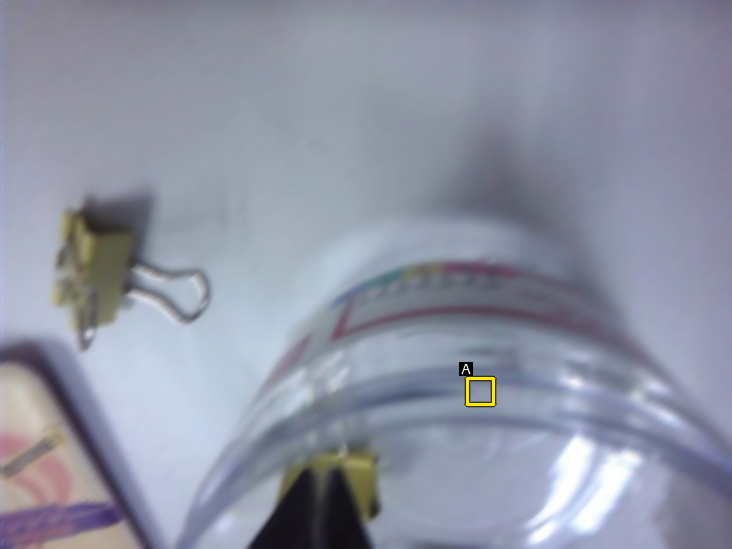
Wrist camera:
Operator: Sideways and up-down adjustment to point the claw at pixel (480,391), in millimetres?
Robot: I'd say 32 mm right and 2 mm up.
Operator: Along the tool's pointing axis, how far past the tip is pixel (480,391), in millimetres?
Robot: About 23 mm, forward only.
